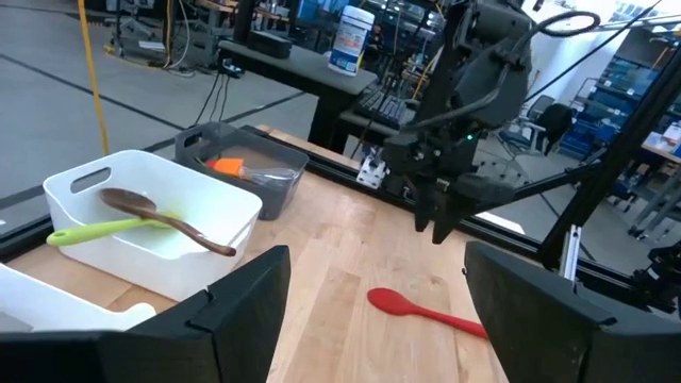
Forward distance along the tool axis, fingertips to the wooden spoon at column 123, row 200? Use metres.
0.289 metres
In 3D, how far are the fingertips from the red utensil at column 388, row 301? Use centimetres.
38.2 centimetres
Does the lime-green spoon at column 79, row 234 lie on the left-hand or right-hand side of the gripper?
left
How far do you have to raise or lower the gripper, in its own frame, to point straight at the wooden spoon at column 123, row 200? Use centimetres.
9.2 centimetres down
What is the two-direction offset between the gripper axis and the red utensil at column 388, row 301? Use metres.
0.051 metres to the right, 0.240 metres down
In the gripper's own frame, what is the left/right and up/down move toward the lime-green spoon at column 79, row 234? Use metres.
0.240 metres to the left, 0.078 metres down
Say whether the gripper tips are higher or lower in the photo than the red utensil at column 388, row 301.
higher
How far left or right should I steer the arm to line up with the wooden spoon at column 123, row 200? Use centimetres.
27.7 centimetres to the left
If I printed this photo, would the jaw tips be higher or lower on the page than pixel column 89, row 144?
lower
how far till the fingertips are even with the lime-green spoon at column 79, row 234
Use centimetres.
16.9 centimetres
